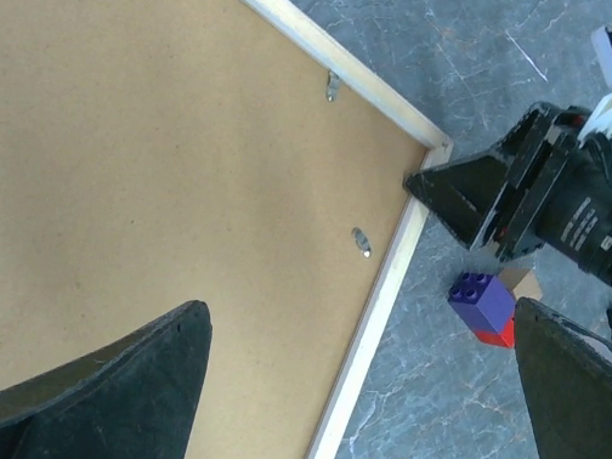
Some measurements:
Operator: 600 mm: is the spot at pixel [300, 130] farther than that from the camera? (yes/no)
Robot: No.
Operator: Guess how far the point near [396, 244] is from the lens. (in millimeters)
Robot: 380 mm.
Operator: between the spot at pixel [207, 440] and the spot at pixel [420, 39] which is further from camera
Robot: The spot at pixel [420, 39].
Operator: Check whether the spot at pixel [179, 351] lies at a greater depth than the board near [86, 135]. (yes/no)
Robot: No.
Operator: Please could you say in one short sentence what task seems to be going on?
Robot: A robot gripper seems to be taking hold of or moving a framed board near its corner.
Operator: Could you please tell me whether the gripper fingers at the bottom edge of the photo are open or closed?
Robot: Open
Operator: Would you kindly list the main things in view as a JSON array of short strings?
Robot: ["brown board with a pale wooden frame", "small metal tabs", "black robot gripper", "purple block", "red block", "tan block", "grey marbled surface"]
